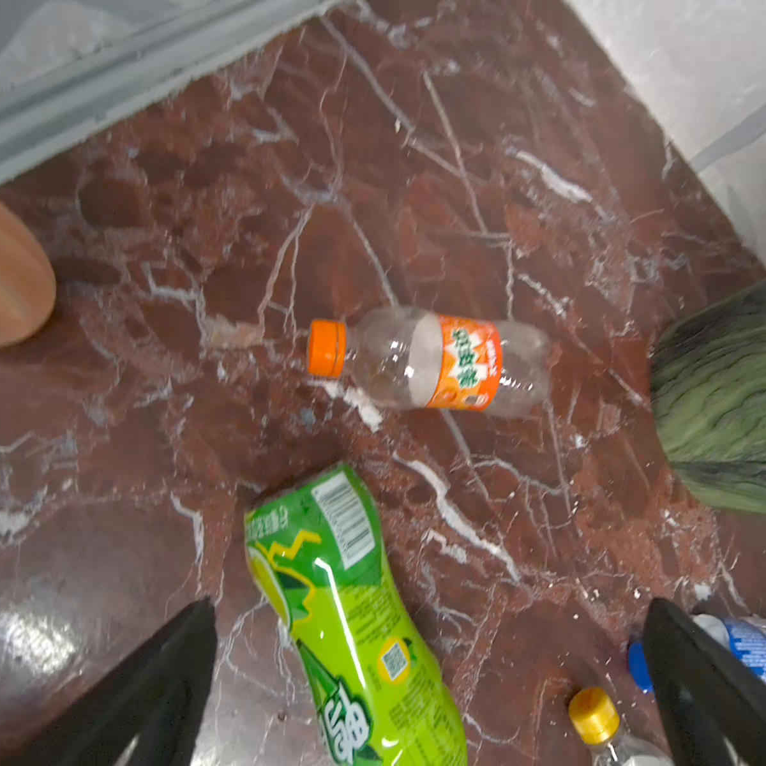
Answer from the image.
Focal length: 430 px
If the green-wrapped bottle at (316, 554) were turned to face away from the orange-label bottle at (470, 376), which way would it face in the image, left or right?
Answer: Left
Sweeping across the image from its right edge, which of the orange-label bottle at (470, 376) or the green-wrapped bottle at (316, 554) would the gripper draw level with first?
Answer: The orange-label bottle
